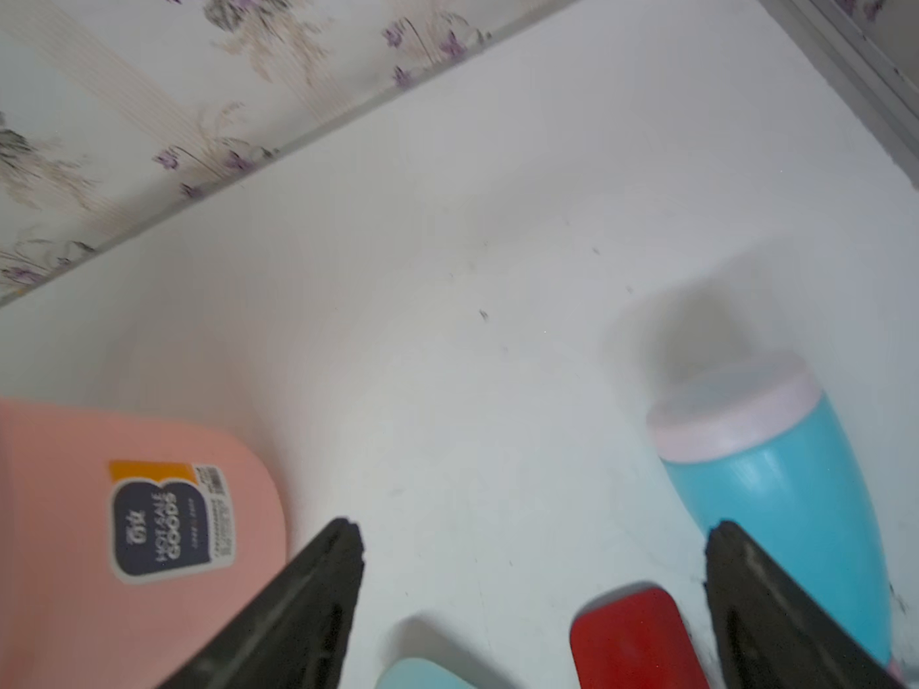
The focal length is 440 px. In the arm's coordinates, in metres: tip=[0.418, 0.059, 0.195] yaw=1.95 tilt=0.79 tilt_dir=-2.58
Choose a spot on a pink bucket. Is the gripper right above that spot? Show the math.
Pink bucket: at (87, 539)
Going straight down, the gripper lands at: (582, 479)
Offset right in the image: about -0.186 m
Offset up in the image: about -0.016 m
Image right, in the arm's axes = (cos(yaw), sin(yaw)) = (cos(1.95), sin(1.95)) = (-0.370, 0.929)
Image up, in the arm's axes = (-sin(yaw), cos(yaw)) = (-0.929, -0.370)
Move = offset right * image right + offset up * image up = -0.186 * (-0.370, 0.929) + (-0.016) * (-0.929, -0.370) = (0.084, -0.167) m
New position = tip + move = (0.418, 0.059) + (0.084, -0.167) = (0.502, -0.108) m
Length of the move = sqrt(0.084^2 + (-0.167)^2) = 0.187 m
Lined up (within 0.02 m)? 0.187 >= 0.02, so no
